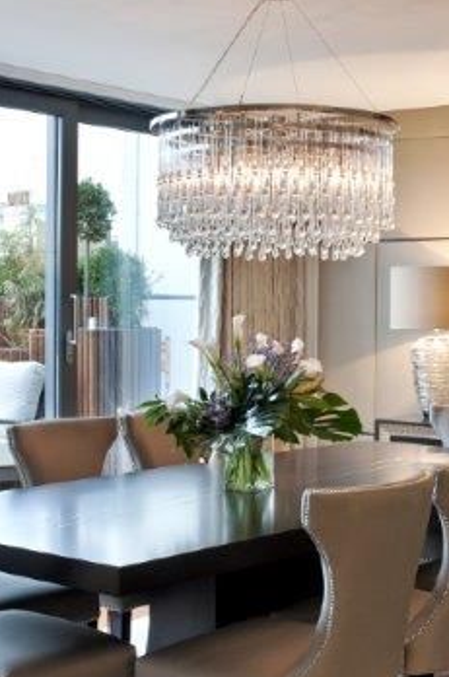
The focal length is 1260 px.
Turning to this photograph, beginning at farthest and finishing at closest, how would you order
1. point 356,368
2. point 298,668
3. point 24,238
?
1. point 356,368
2. point 24,238
3. point 298,668

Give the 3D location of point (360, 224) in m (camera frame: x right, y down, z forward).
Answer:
(0.51, -0.43, 4.71)

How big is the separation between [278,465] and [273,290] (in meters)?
2.68

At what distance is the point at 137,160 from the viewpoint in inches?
277

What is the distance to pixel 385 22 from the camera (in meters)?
4.93

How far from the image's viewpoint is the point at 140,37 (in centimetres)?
531

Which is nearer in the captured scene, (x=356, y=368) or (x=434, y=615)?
(x=434, y=615)

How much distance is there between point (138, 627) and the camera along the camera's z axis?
563 centimetres

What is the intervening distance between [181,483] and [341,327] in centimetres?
327

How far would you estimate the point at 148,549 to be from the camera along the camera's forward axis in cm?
330

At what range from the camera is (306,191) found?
14.8ft

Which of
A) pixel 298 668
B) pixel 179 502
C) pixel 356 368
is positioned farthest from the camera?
pixel 356 368

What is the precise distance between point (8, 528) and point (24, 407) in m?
2.83

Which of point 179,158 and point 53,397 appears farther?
point 53,397

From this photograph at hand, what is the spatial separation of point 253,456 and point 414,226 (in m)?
3.29

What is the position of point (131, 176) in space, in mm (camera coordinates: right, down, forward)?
(-513, -896, 6985)

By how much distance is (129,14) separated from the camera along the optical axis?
489 centimetres

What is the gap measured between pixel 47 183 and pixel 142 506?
9.62ft

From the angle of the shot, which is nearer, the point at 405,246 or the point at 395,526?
the point at 395,526

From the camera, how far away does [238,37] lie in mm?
5281

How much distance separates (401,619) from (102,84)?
12.8 ft

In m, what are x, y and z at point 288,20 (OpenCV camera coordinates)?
(0.25, -1.25, 4.94)

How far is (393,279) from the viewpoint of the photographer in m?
6.75
